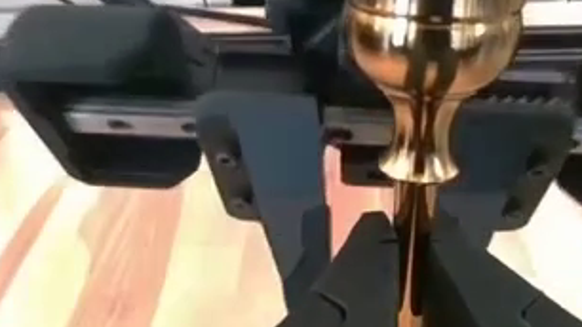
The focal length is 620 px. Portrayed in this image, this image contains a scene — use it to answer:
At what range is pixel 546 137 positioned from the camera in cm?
14.6

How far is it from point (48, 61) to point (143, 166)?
0.042 m

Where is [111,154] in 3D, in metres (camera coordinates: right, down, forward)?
(-0.051, -0.003, 0.184)

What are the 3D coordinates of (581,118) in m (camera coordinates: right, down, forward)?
(0.075, -0.012, 0.154)

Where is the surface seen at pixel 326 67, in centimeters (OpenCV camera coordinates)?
(0.9, -2.4, 15.5)

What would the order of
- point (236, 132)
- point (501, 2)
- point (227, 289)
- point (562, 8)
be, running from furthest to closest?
1. point (562, 8)
2. point (227, 289)
3. point (236, 132)
4. point (501, 2)

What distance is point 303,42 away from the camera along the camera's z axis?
155 mm

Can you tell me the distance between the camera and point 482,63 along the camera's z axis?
87 millimetres

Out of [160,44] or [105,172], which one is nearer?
[160,44]

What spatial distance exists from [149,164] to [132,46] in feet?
0.143

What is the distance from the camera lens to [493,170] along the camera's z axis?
15.0 cm

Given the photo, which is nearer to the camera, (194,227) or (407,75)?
(407,75)

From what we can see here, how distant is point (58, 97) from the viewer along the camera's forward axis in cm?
16.7

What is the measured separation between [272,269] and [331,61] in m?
0.236

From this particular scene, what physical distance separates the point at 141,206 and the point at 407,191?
353mm

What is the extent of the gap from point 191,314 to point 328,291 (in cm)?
28.8

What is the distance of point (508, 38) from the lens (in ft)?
0.287

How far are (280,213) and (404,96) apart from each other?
0.059 meters

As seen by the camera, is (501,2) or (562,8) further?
(562,8)

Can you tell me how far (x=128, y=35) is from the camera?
0.512 feet

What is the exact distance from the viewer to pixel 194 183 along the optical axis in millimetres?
444

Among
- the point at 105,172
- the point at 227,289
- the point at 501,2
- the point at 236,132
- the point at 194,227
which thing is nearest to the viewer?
the point at 501,2

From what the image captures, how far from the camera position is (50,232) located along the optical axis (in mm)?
415
